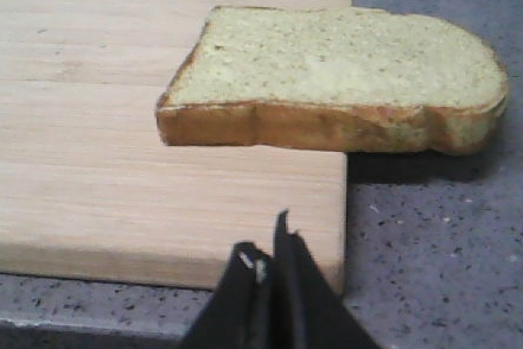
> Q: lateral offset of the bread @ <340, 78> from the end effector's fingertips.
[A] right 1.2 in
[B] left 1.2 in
A
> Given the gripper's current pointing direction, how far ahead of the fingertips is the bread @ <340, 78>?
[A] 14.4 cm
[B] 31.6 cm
A
